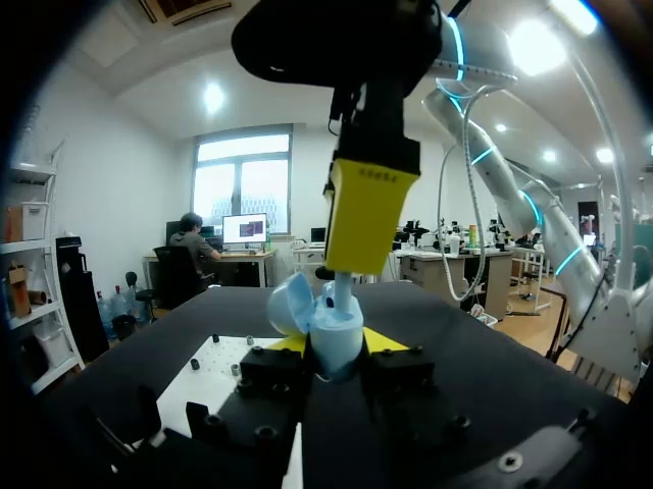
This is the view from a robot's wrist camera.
**Question:** Need depth of the small pale earbud seen at (345, 293) from the camera. Round it.
**Answer:** Around 0.1 m.

**Question:** Now determine: the earbud case seen at (333, 326) or the spot at pixel (494, 273), which is farther from the camera?
**Answer:** The spot at pixel (494, 273).

**Question:** Estimate the camera's range to the spot at pixel (210, 262). Round it.
**Answer:** Around 1.9 m.

**Question:** depth of the spot at pixel (158, 213)
Round it.
**Answer:** Around 2.1 m.

**Question:** In this image, which is closer: the spot at pixel (157, 221) or the spot at pixel (198, 277)?
**Answer:** The spot at pixel (198, 277).

